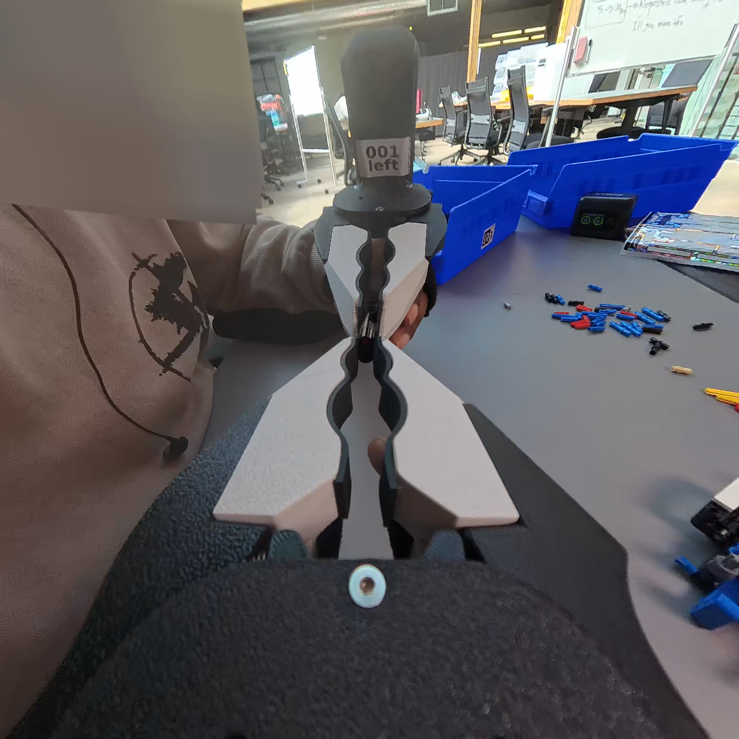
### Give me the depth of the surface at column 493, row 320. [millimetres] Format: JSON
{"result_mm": 367}

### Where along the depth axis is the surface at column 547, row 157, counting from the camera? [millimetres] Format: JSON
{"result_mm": 660}

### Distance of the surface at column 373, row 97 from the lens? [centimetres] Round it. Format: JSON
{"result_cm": 19}

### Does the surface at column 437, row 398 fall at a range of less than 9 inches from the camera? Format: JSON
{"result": true}

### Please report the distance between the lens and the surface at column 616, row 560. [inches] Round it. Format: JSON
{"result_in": 7}

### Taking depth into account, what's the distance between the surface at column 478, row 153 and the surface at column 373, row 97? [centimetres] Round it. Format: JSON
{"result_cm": 547}

